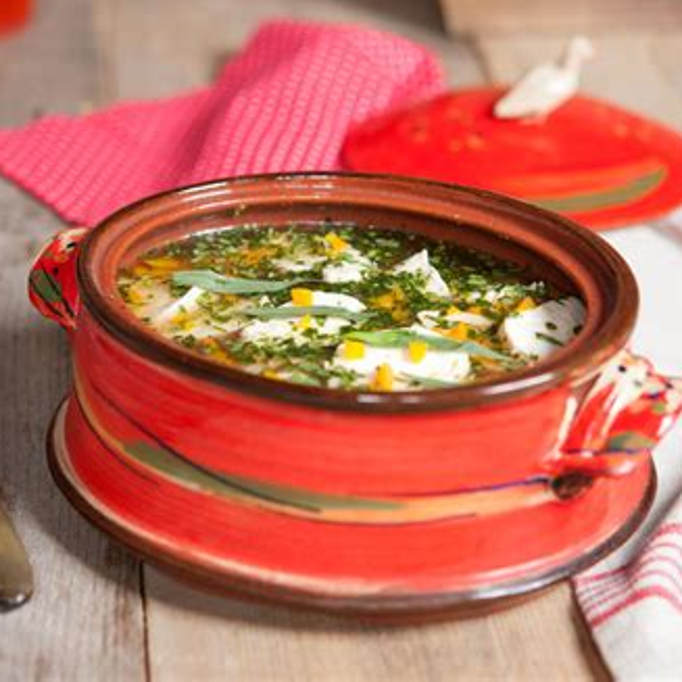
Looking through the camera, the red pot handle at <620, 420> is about 91.1 centimetres away.
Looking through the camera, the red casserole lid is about 128.9 centimetres away.
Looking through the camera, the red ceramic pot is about 88.1 centimetres away.
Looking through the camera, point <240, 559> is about 90.7 centimetres away.
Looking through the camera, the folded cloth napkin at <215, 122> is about 132.6 centimetres away.
